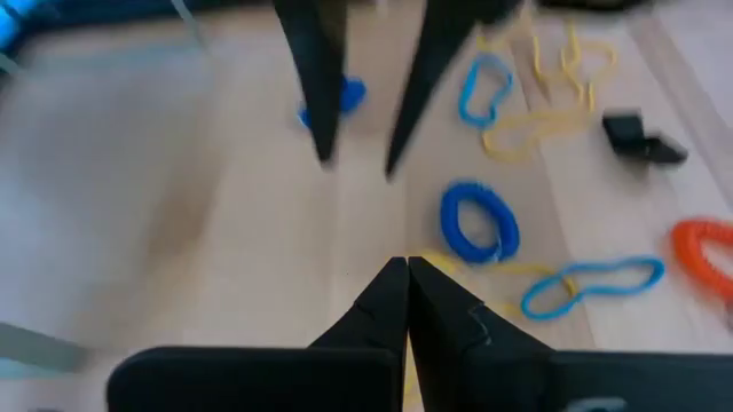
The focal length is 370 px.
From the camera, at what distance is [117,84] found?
37.2 cm

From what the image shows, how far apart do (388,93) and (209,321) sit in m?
0.215

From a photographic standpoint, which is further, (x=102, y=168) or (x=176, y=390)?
(x=102, y=168)

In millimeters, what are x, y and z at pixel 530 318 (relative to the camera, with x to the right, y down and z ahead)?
(86, 58, 198)

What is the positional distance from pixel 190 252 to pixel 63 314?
0.090 m

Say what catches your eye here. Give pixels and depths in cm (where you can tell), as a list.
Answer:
- blue rubber band (590, 284)
- blue coil (479, 220): 23.2 cm
- black clip (641, 135): 22.5 cm

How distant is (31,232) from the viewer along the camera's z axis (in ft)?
0.934

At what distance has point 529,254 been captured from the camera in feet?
0.710

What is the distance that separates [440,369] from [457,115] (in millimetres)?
240

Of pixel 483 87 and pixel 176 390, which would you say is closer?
pixel 176 390

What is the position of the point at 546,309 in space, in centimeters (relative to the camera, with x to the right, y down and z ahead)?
(9.6, 5.4, 19.9)

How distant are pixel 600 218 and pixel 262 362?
23.8 centimetres

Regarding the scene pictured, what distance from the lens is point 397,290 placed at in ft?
0.267

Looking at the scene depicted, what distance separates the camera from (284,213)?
0.848 ft

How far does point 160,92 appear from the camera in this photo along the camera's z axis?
0.354 m

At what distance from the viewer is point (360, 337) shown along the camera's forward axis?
0.202 feet

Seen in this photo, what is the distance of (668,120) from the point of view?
250mm

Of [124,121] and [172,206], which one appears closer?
[172,206]
